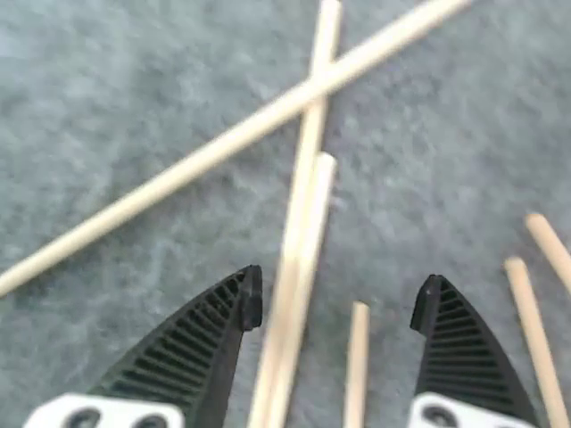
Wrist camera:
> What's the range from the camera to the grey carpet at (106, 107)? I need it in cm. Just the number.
13.2
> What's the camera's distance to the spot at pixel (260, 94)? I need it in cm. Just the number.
13.1
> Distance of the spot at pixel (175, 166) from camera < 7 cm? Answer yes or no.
No
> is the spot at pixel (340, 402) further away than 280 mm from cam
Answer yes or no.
No
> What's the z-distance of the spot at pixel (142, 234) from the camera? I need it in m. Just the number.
0.134
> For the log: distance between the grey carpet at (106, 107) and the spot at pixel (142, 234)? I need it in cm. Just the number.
4.3
